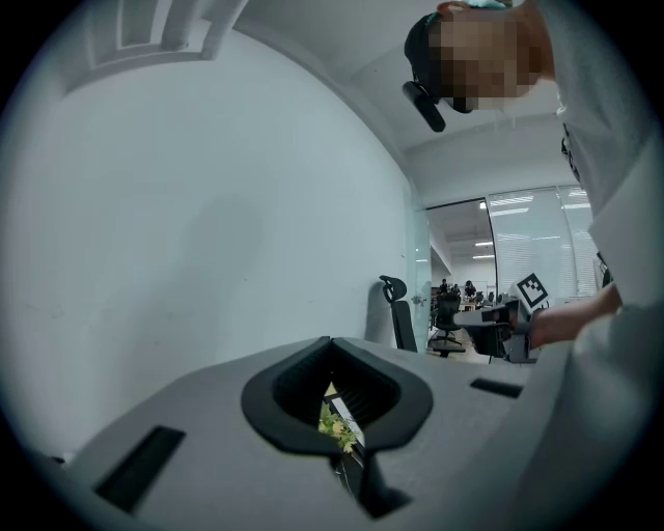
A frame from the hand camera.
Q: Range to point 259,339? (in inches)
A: That's 19.0 in.
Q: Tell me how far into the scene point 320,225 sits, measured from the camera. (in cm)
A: 70.4 cm from the camera.
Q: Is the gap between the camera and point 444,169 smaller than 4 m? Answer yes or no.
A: Yes.
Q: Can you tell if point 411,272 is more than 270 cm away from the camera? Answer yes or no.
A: No.
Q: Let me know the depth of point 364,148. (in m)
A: It's roughly 1.067 m from the lens.
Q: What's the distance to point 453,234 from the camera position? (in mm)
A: Maybe 4948 mm.
